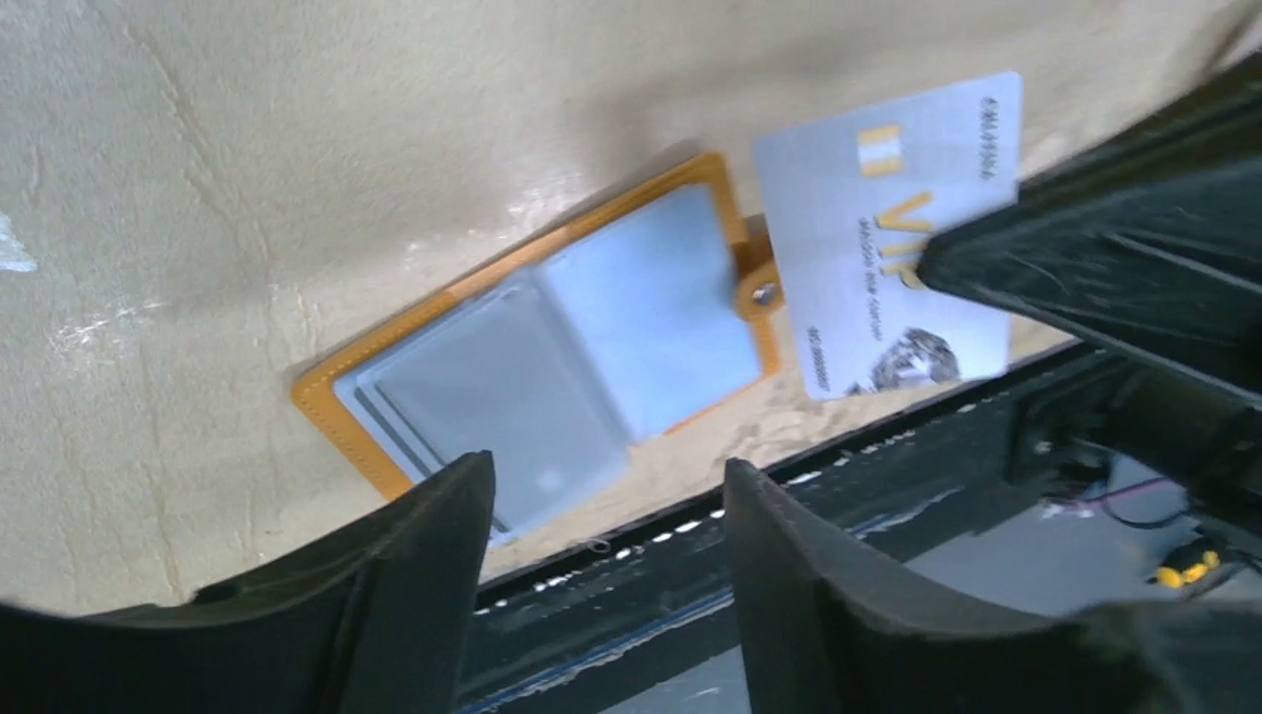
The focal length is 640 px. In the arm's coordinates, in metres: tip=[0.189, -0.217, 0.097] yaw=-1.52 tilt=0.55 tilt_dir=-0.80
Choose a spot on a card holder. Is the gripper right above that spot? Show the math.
Card holder: at (590, 341)
Spot straight below the gripper: (513, 330)
Gap right in the image ≈ 0.028 m
Gap up in the image ≈ -0.010 m
Image right, in the arm's axes = (cos(yaw), sin(yaw)) = (cos(-1.52), sin(-1.52)) = (0.051, -0.999)
Image up, in the arm's axes = (-sin(yaw), cos(yaw)) = (0.999, 0.051)
Move = gap right · image right + gap up · image up = 0.028 · (0.051, -0.999) + (-0.010) · (0.999, 0.051) = (-0.009, -0.028) m
Target = tip + move = (0.189, -0.217) + (-0.009, -0.028) = (0.180, -0.245) m
Distance to move = √((-0.009)² + (-0.028)²) = 0.029 m
Lined up (within 0.02 m)? 0.029 ≥ 0.02, so no
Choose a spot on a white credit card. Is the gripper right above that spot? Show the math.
White credit card: at (878, 174)
Spot straight below the gripper: (513, 330)
Gap right in the image ≈ 0.064 m
Gap up in the image ≈ 0.062 m
Image right, in the arm's axes = (cos(yaw), sin(yaw)) = (cos(-1.52), sin(-1.52)) = (0.051, -0.999)
Image up, in the arm's axes = (-sin(yaw), cos(yaw)) = (0.999, 0.051)
Move = gap right · image right + gap up · image up = 0.064 · (0.051, -0.999) + 0.062 · (0.999, 0.051) = (0.065, -0.061) m
Target = tip + move = (0.189, -0.217) + (0.065, -0.061) = (0.254, -0.278) m
Distance to move = √(0.065² + (-0.061)²) = 0.089 m
Lined up (within 0.02 m)? 0.089 ≥ 0.02, so no
